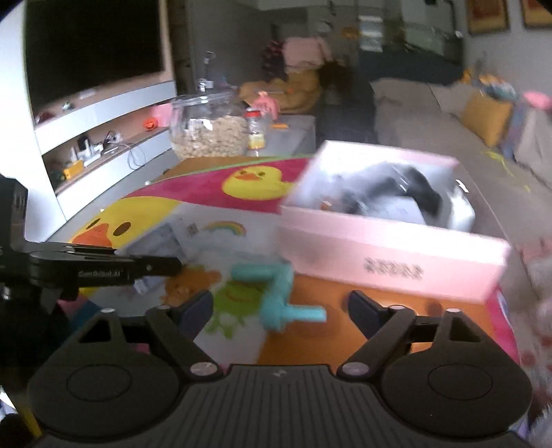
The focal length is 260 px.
Query: Please tell me whether the point at (165,31) or the point at (290,142) is farther from the camera.
a) the point at (165,31)
b) the point at (290,142)
Result: a) the point at (165,31)
Query: Need depth of the point at (334,70) from the camera.
a) 2.86 metres
b) 1.32 metres
Result: a) 2.86 metres
Query: does the point at (161,83) sit closer to the lens than the point at (248,323) does
a) Yes
b) No
Result: b) No
Query: Relative to the point at (445,288), how far back does the point at (161,63) sit?
a) 1.95 metres
b) 0.92 metres
Result: a) 1.95 metres
